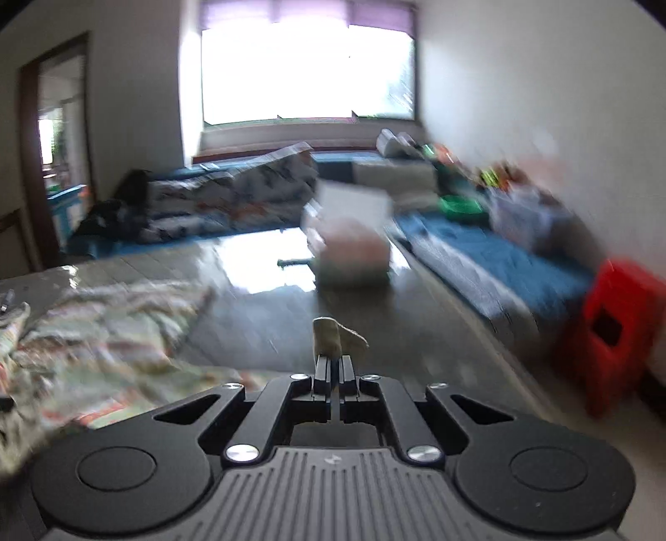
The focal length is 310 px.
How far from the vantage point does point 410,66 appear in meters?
2.448

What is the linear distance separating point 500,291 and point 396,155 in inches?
58.71

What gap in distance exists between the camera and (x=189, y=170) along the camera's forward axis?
185.1cm

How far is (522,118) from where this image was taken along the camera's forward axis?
1419mm

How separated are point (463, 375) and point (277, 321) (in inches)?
8.78

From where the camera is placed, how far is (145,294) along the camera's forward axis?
429 mm

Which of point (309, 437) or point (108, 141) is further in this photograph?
point (108, 141)

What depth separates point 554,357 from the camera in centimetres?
104.5

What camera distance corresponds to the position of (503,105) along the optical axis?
1.548 m

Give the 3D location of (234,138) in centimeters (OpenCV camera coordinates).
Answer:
(-90.5, -134.3, 240.4)

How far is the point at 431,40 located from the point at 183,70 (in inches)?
85.01

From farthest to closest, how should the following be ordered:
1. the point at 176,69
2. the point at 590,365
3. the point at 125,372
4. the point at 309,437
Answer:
the point at 176,69 > the point at 590,365 > the point at 125,372 > the point at 309,437

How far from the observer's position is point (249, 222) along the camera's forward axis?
1.803 metres

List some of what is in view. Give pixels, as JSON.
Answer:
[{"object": "red stool", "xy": [616, 333]}]

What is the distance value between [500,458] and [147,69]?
8.239ft

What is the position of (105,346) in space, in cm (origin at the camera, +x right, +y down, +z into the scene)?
(-29.6, 7.4, 30.9)

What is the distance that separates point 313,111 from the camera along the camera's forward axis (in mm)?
2548

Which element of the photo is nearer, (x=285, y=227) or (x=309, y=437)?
(x=309, y=437)
